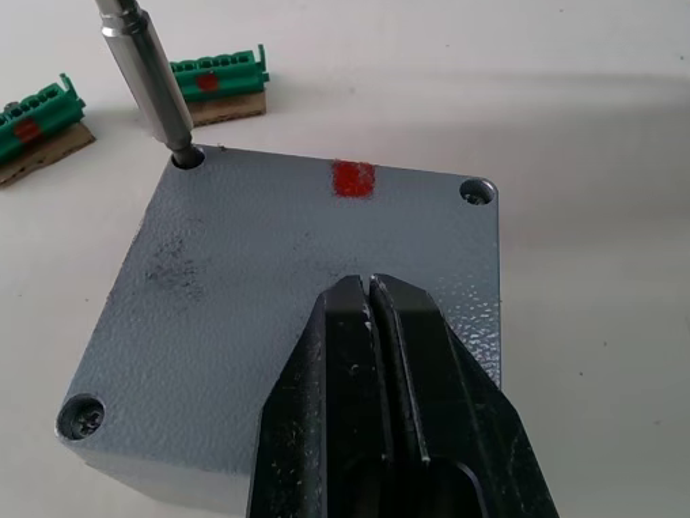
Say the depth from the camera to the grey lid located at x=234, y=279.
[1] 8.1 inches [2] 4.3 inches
[2]
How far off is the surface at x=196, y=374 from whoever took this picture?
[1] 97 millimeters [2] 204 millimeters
[1]
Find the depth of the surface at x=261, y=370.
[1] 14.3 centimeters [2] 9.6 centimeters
[2]
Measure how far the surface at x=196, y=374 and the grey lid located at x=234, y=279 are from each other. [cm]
2.1 centimeters
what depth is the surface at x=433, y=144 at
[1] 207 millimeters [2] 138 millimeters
[1]
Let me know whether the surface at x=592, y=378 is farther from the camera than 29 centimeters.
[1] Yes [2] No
[2]
